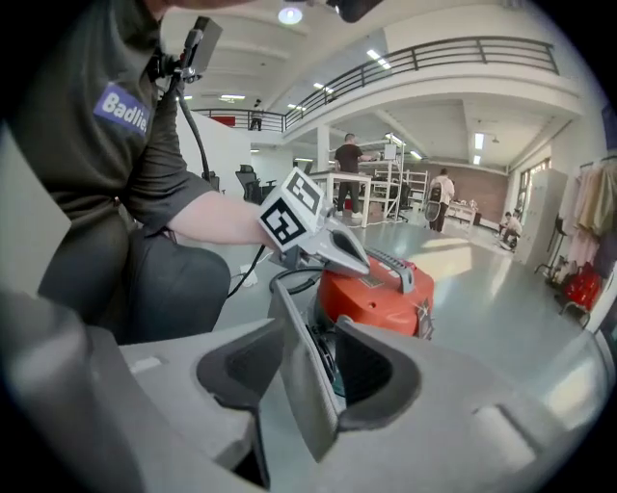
direct distance the surface at (x=304, y=297)–the surface at (x=305, y=219):
69.2 cm
the surface at (x=249, y=297) depth from viewpoint:
80.4 cm
the surface at (x=423, y=240) observed depth:
165.4 cm
real distance the surface at (x=249, y=297) to the surface at (x=423, y=240):
209.2 cm
camera range to the surface at (x=380, y=314):
19.4 cm
the surface at (x=304, y=297)-the surface at (x=305, y=219) closer to camera:
The surface at (x=305, y=219)
real distance the surface at (x=380, y=314) to the surface at (x=284, y=230):
18.5 cm
depth reading for the surface at (x=382, y=321):
19.3 cm
